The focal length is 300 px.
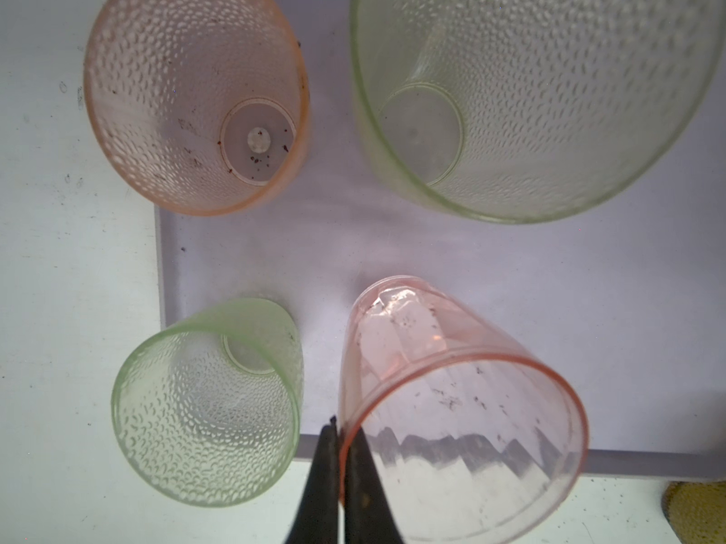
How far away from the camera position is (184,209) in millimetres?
101

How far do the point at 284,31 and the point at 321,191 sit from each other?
8.9cm

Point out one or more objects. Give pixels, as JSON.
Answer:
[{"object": "small pale green glass", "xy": [208, 405]}, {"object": "pink faceted glass", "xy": [462, 405]}]

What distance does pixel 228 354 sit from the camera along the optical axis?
0.188 m

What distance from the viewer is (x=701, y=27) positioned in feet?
0.219

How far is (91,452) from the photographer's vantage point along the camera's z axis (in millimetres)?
203

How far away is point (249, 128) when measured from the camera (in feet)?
0.538

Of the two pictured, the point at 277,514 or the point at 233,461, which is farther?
the point at 277,514

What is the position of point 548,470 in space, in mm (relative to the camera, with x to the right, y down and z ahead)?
(59, 59, 104)

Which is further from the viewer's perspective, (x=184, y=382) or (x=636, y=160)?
(x=184, y=382)

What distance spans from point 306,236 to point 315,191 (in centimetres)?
2.5

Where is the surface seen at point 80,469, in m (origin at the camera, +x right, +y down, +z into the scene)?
(-0.202, 0.131, 0.205)

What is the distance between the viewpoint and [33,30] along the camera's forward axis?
0.153 metres

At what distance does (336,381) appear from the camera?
20.0 cm

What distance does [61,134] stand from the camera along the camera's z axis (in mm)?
163

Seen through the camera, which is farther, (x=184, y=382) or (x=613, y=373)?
(x=613, y=373)

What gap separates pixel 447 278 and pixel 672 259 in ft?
0.433

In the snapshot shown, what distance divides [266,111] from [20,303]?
0.644 ft
